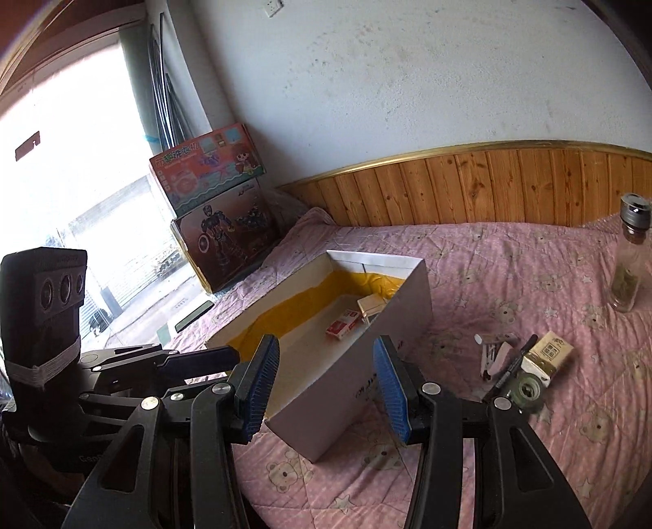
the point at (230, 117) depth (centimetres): 99.6
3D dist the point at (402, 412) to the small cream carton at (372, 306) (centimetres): 35.5
